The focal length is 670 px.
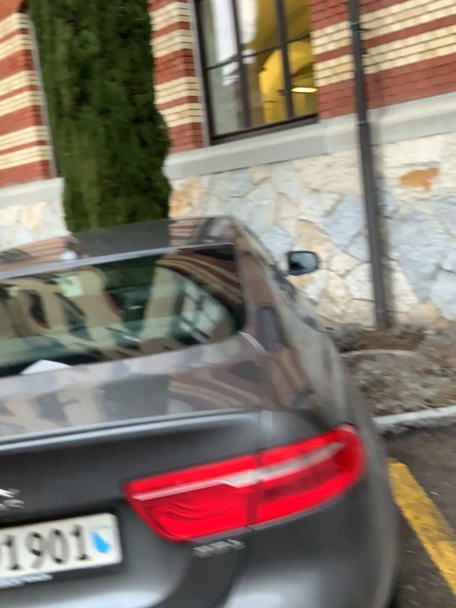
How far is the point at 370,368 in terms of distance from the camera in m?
4.21

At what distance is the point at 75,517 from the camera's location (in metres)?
1.38

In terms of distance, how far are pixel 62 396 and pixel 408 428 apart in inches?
106

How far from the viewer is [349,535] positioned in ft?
5.11

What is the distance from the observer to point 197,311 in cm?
202

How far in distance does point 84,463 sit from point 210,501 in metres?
0.27

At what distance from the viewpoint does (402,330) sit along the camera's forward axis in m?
4.75

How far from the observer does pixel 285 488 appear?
139 cm

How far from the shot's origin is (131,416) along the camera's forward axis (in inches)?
54.0

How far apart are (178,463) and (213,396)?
20cm

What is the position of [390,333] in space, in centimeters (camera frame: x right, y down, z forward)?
(112, 21, 470)

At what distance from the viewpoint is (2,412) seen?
1381 millimetres

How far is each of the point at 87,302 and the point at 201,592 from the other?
0.99 m

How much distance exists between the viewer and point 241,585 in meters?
1.37

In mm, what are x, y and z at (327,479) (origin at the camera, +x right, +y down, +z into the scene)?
(210, 372, 1441)

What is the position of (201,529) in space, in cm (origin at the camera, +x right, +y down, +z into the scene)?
(-5, 45, 136)
